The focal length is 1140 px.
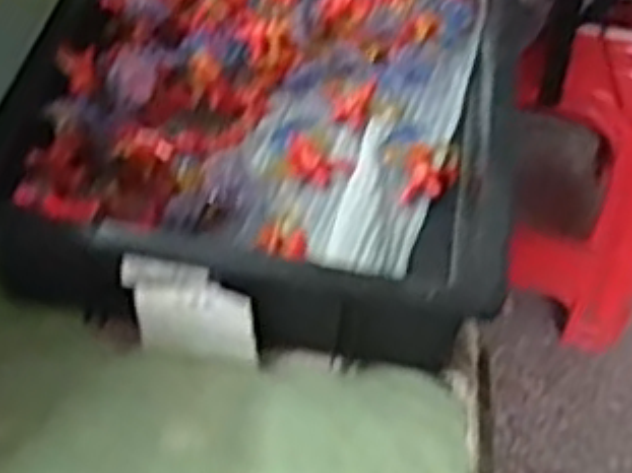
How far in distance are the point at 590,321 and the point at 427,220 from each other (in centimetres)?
101.1

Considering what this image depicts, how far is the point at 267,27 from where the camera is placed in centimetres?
84.2

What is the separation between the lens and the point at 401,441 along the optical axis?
26.10 inches

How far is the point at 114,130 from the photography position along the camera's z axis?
737 mm

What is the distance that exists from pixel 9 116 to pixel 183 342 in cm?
18.3

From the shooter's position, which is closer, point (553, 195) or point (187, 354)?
point (187, 354)

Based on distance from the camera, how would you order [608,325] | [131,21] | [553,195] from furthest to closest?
[553,195]
[608,325]
[131,21]

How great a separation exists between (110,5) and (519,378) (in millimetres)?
1066

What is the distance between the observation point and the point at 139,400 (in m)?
0.663

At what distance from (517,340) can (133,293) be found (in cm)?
120.4

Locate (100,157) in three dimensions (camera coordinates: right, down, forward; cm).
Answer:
(-13.6, -5.0, 71.9)

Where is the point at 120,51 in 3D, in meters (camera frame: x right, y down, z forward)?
(-0.131, -0.124, 0.761)

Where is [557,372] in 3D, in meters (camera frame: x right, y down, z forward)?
(0.359, 0.202, 1.710)

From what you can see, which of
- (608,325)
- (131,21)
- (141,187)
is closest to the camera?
(141,187)

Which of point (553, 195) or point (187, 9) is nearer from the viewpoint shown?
point (187, 9)

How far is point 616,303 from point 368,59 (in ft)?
3.133

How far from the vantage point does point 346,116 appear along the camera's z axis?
84.1 centimetres

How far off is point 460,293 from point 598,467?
1094 mm

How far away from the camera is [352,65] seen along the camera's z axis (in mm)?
867

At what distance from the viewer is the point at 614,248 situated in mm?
1659

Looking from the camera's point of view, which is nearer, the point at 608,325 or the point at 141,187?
the point at 141,187

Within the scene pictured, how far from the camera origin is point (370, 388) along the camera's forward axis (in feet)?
2.253

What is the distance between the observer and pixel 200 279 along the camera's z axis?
648 mm
